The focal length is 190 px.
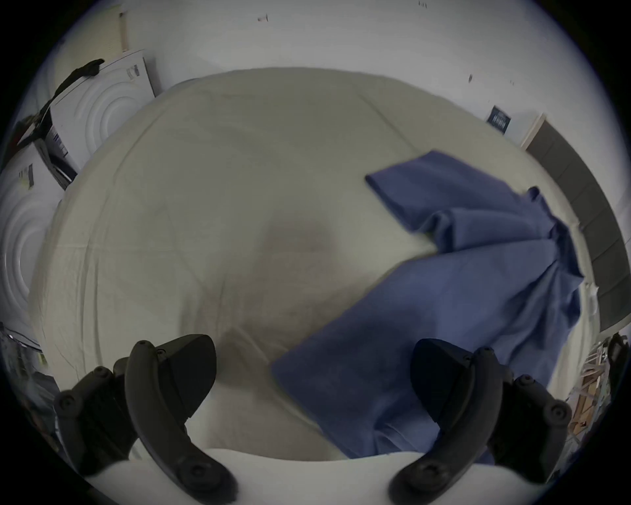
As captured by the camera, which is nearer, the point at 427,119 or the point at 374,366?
the point at 374,366

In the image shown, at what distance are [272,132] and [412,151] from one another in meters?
0.16

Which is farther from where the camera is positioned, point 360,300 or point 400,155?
point 400,155

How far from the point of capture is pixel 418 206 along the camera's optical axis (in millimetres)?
132

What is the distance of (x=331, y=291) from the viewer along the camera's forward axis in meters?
0.10

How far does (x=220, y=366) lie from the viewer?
0.08 meters

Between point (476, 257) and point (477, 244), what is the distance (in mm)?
17

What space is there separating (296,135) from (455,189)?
6.79 inches

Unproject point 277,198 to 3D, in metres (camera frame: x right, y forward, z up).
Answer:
(-0.028, 0.130, 0.040)

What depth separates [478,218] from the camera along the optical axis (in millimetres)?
119

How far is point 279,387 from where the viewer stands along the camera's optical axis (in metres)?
0.08

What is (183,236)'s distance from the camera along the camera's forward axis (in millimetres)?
112

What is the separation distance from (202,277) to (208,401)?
0.07 metres

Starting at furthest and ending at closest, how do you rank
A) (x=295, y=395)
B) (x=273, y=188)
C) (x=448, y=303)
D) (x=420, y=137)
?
(x=420, y=137) > (x=273, y=188) > (x=448, y=303) > (x=295, y=395)

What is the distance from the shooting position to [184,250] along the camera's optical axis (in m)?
0.11

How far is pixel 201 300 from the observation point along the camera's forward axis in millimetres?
94

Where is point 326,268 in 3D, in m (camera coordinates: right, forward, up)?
(0.006, 0.108, -0.009)

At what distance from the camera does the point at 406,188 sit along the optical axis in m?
0.14

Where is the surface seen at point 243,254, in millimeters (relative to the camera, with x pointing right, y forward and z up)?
(-44, 109, -1)

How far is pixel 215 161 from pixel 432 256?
0.662 feet

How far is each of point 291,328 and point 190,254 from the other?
0.269 feet

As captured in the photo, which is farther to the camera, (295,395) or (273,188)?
(273,188)

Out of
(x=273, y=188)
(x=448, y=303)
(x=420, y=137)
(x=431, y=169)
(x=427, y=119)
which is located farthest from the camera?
(x=427, y=119)
